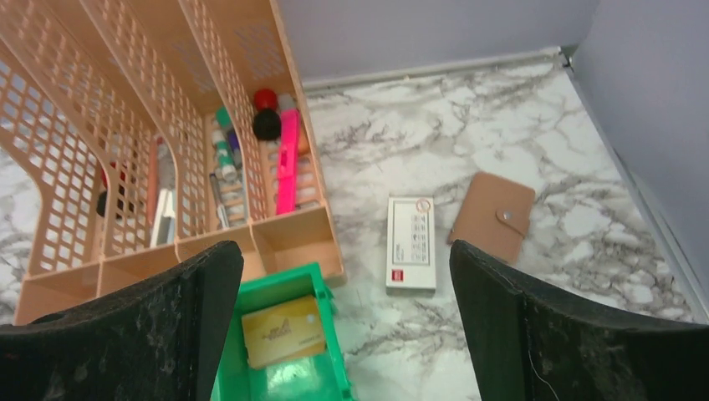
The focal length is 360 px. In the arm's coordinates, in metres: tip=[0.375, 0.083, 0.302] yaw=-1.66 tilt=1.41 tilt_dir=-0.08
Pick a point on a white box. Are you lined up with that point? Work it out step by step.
White box: at (411, 242)
Where the gripper would land if it went straight down: (378, 353)
Offset right in the image ≈ 0.044 m
Offset up in the image ≈ 0.111 m
Image right, in the arm's axes = (cos(yaw), sin(yaw)) = (cos(-1.66), sin(-1.66)) = (-0.089, -0.996)
Image up, in the arm's axes = (-sin(yaw), cos(yaw)) = (0.996, -0.089)
Move = offset right × image right + offset up × image up = 0.044 × (-0.089, -0.996) + 0.111 × (0.996, -0.089) = (0.107, -0.054) m
Target = tip + move = (0.375, 0.083) + (0.107, -0.054) = (0.482, 0.029) m
Length of the move = √(0.107² + (-0.054)²) = 0.120 m
Lined up (within 0.02 m)? 0.120 ≥ 0.02, so no
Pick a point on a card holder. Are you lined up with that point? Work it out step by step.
Card holder: at (493, 215)
Where the gripper would land if it went straight down: (378, 353)
Offset right in the image ≈ 0.148 m
Offset up in the image ≈ 0.153 m
Image right, in the arm's axes = (cos(yaw), sin(yaw)) = (cos(-1.66), sin(-1.66)) = (-0.089, -0.996)
Image up, in the arm's axes = (-sin(yaw), cos(yaw)) = (0.996, -0.089)
Move = offset right × image right + offset up × image up = 0.148 × (-0.089, -0.996) + 0.153 × (0.996, -0.089) = (0.139, -0.161) m
Target = tip + move = (0.375, 0.083) + (0.139, -0.161) = (0.514, -0.078) m
Length of the move = √(0.139² + (-0.161)²) = 0.213 m
Lined up (within 0.02 m)? 0.213 ≥ 0.02, so no
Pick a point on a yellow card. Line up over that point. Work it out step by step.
Yellow card: at (283, 332)
Where the gripper would land if it went straight down: (378, 353)
Offset right in the image ≈ -0.104 m
Offset up in the image ≈ 0.022 m
Image right, in the arm's axes = (cos(yaw), sin(yaw)) = (cos(-1.66), sin(-1.66)) = (-0.089, -0.996)
Image up, in the arm's axes = (-sin(yaw), cos(yaw)) = (0.996, -0.089)
Move = offset right × image right + offset up × image up = -0.104 × (-0.089, -0.996) + 0.022 × (0.996, -0.089) = (0.031, 0.102) m
Target = tip + move = (0.375, 0.083) + (0.031, 0.102) = (0.406, 0.185) m
Length of the move = √(0.031² + 0.102²) = 0.107 m
Lined up before moving (within 0.02 m)? 0.107 ≥ 0.02, so no
